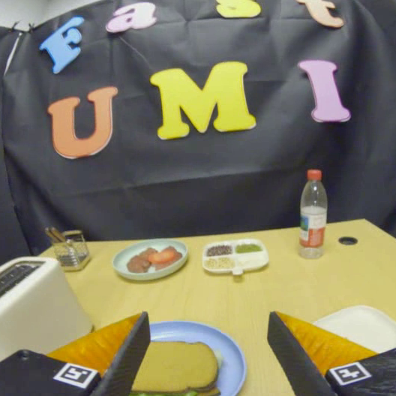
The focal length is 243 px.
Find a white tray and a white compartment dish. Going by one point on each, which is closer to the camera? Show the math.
White tray: pixel (365, 327), depth ≈ 28.0 cm
White compartment dish: pixel (235, 256), depth ≈ 59.5 cm
Depths: 28.0 < 59.5
Closer: white tray
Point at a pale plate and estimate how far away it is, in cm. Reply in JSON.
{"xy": [150, 259], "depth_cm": 60.8}
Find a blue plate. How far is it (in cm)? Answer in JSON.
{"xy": [230, 366], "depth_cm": 24.8}
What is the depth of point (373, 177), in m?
0.82
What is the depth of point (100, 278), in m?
0.54
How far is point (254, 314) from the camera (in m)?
0.39
